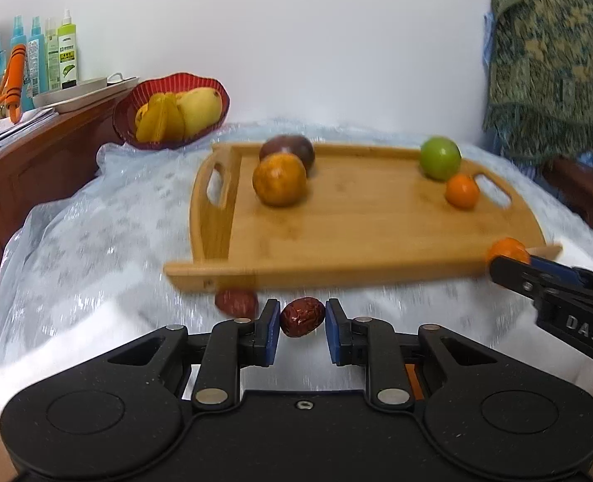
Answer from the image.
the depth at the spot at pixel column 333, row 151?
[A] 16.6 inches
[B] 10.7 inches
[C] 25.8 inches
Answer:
A
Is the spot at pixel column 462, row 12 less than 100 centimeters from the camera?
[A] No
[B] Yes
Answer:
B
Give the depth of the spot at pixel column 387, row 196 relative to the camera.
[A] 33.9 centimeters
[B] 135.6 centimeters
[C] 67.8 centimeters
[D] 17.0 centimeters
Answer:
A
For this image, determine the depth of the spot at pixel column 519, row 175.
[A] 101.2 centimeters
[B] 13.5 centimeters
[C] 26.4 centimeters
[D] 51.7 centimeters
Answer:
D
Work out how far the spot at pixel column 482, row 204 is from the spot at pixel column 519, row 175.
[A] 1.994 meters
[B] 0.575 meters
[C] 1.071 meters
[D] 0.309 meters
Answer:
D
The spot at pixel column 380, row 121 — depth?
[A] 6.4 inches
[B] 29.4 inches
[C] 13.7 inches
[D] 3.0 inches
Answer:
B
